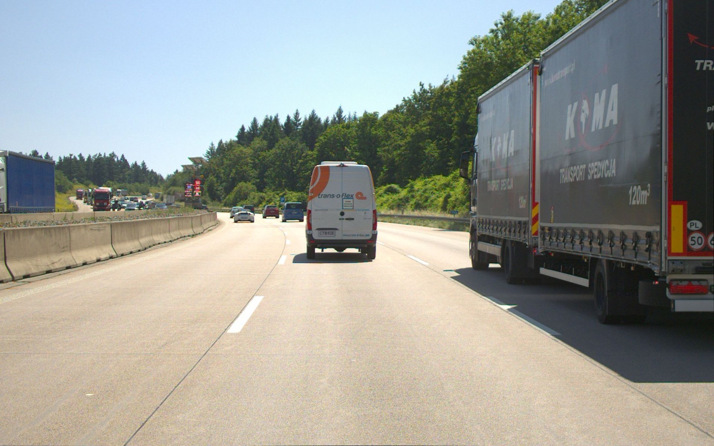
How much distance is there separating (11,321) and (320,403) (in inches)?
314

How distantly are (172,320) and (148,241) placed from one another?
25800 mm

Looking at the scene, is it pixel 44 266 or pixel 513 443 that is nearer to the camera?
pixel 513 443

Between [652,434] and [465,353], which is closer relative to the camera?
[652,434]

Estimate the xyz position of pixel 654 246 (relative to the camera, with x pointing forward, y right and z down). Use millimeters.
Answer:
(13775, 3239, 301)

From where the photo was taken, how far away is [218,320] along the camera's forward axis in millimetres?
17119

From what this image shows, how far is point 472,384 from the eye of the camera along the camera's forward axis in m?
11.1

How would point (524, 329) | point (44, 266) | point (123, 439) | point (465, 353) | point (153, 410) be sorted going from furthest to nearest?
point (44, 266) → point (524, 329) → point (465, 353) → point (153, 410) → point (123, 439)

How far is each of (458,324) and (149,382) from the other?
654 centimetres

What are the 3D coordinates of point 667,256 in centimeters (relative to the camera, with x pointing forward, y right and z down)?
(1325, 325, 39)

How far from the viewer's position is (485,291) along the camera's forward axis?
23.2m

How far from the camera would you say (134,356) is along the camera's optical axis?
42.4 feet

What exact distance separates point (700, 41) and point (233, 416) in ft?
19.0

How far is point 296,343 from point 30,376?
363 cm

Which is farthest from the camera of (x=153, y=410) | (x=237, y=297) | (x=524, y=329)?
(x=237, y=297)

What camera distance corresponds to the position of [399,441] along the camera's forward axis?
8419 mm

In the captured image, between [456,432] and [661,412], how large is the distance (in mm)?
1880

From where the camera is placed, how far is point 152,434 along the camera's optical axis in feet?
28.3

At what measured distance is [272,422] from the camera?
906cm

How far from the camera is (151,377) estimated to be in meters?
11.5

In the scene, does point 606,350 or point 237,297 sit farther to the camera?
point 237,297

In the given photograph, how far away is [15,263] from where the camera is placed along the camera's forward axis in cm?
2486

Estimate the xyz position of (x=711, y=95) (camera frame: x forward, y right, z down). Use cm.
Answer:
(1202, 337, -115)
